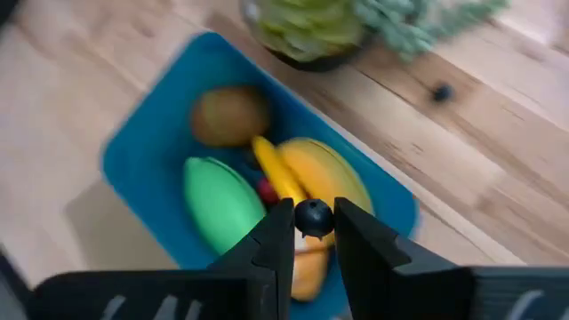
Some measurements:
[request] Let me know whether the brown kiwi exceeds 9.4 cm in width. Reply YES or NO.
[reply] NO
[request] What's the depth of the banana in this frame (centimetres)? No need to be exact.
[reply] About 20 cm
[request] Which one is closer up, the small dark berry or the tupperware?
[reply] The small dark berry
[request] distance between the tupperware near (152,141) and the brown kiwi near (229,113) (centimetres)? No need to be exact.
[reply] About 7 cm
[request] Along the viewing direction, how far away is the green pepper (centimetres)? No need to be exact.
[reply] About 20 cm
